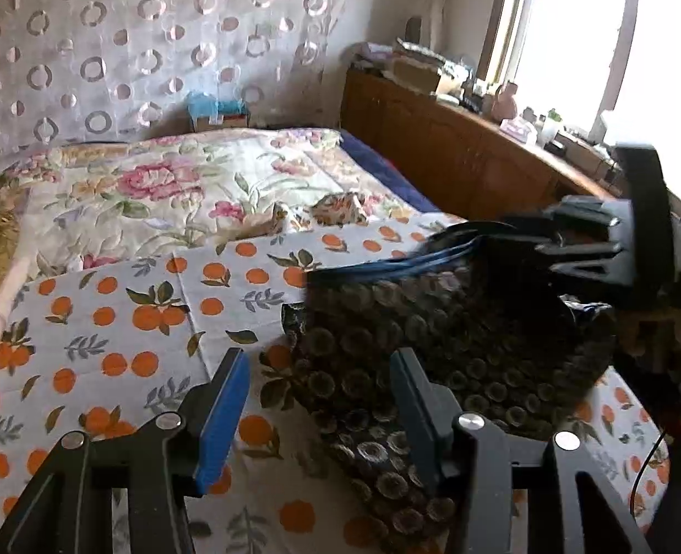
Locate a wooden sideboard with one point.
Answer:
(466, 151)

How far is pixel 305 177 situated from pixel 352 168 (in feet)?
0.673

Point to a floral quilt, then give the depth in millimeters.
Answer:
(196,184), 874 millimeters

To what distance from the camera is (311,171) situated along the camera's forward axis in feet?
3.498

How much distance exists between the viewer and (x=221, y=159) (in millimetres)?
1018

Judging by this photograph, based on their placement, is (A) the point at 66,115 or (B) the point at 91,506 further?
(A) the point at 66,115

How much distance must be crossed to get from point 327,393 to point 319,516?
0.243ft

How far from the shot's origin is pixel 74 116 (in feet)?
3.959

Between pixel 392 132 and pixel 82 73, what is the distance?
1702 mm

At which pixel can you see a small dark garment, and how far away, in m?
(444, 339), 0.198 m

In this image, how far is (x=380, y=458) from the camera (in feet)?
0.541

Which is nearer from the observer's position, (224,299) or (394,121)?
(224,299)

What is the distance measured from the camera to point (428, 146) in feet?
5.205

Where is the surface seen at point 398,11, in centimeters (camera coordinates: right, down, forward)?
(41.7, -173.4, 172.1)

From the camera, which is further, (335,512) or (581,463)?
(335,512)

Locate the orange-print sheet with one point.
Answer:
(108, 322)

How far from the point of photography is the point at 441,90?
1.468 m

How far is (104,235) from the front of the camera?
0.645 meters

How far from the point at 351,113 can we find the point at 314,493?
2155mm

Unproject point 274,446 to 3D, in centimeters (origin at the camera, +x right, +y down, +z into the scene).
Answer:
(-3.8, 10.1, 18.3)

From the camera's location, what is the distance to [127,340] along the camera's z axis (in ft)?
0.680
